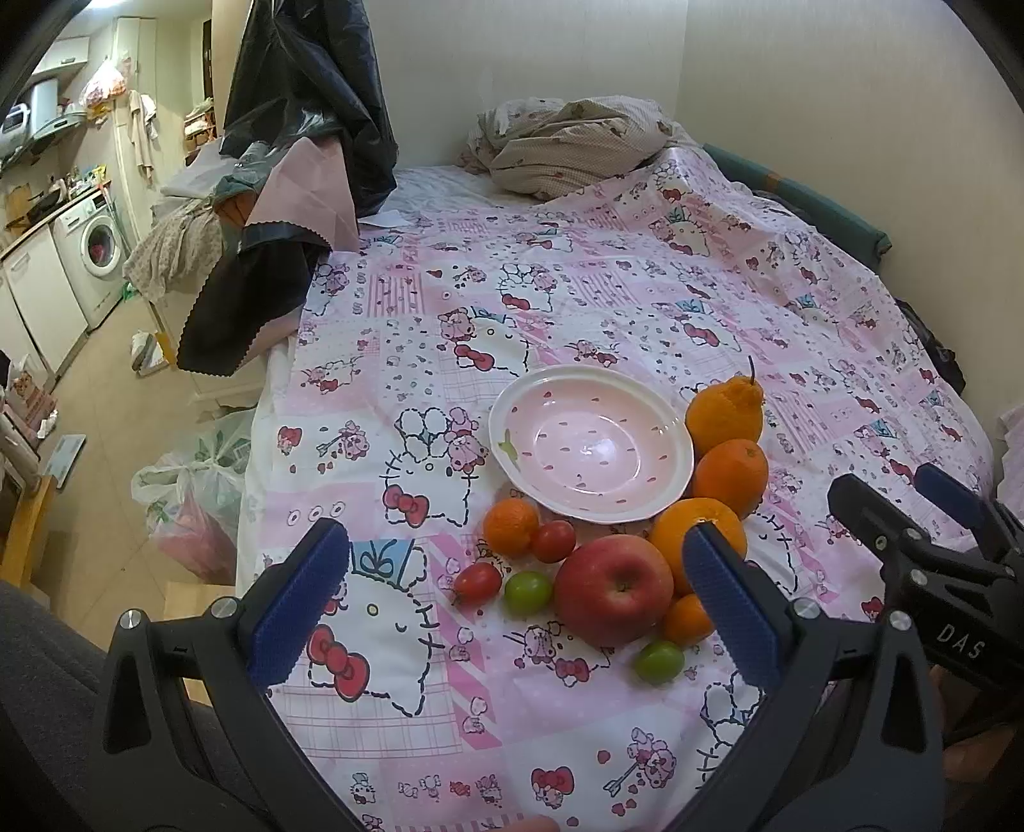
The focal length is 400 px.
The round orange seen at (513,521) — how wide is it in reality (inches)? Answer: Close to 1.5in.
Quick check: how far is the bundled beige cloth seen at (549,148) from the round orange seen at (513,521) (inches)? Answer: 37.3in or so.
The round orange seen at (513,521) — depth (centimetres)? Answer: I'd estimate 28.4cm.
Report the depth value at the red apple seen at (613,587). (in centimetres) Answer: Estimated at 22.6cm.
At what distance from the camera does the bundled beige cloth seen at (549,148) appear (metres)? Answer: That's 0.852m.
